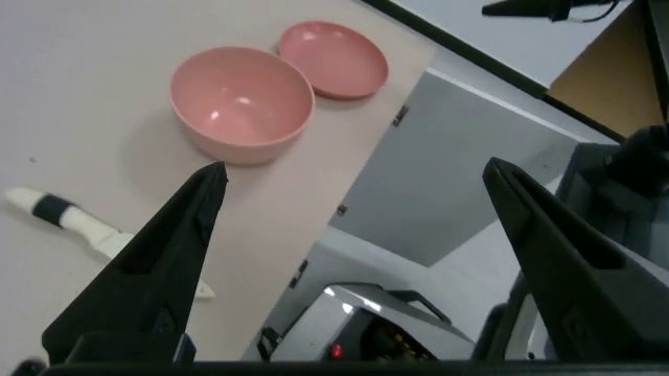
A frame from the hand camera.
<question>Give me the difference in range between the spot at (239, 125) and the spot at (130, 226), the first being farther. Answer in cm.</question>
<answer>approx. 9.0 centimeters</answer>
<question>The spot at (127, 151) to the spot at (84, 147), how far (cm)?</question>
<answer>approx. 4.3 centimeters</answer>
<question>How far away from the viewer does the spot at (20, 50) sit (cm)?</question>
<answer>approx. 42.7 centimeters</answer>
